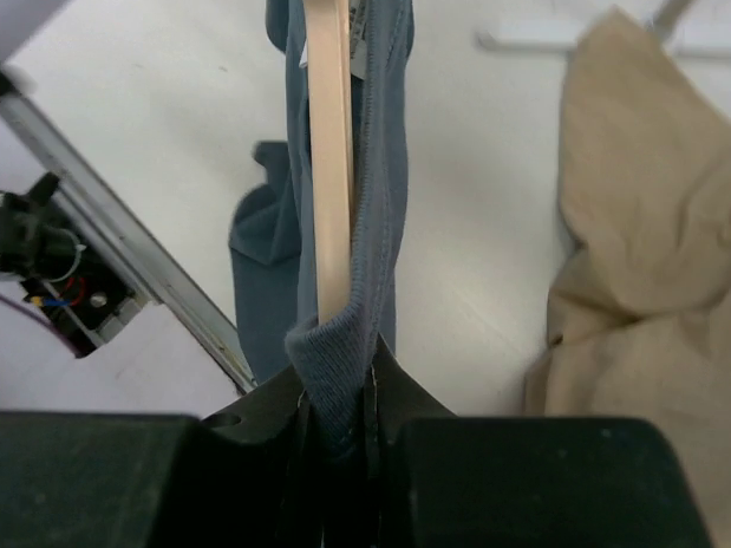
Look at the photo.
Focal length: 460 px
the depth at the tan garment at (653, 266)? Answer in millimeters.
That's 444 millimeters.

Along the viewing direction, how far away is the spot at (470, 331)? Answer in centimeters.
I'd say 49.5 centimeters.

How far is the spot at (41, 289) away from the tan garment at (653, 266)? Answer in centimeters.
Somewhere around 68.6 centimeters.

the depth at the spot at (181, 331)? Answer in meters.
The spot at (181, 331) sits about 0.540 meters away.

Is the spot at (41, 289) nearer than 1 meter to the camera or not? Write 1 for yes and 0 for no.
1

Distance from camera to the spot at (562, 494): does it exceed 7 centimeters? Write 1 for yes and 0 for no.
0

